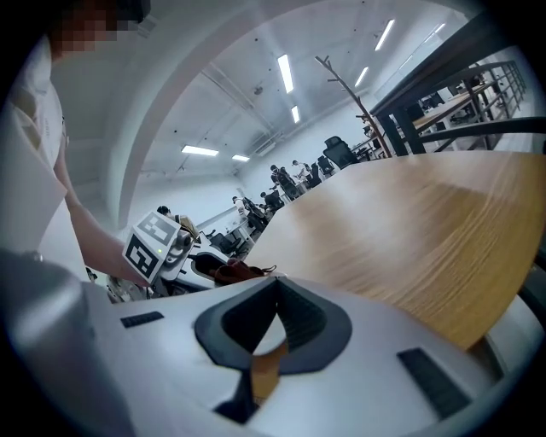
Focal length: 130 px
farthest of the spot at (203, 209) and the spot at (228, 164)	the spot at (228, 164)
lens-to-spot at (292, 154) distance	4.94m
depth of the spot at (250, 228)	4.60m
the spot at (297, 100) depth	3.77m
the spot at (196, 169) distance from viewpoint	3.96m
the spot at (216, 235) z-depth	3.67m
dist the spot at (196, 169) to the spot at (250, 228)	2.85m
